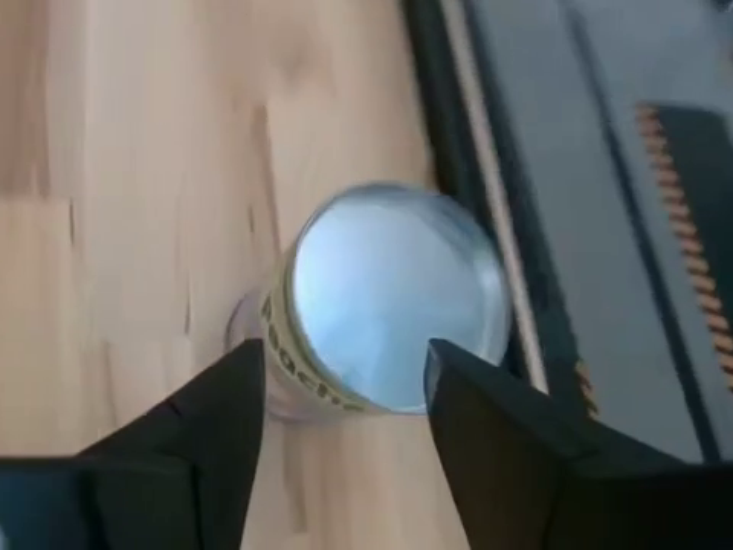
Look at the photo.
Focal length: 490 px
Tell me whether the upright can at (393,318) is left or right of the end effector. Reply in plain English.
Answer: Horizontally, the upright can at (393,318) is offset from the gripper to the right.
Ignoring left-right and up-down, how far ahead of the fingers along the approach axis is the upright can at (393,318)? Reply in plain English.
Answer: Looking down the gripper's axis, the fingertips are behind the upright can at (393,318) by 1.0 in.
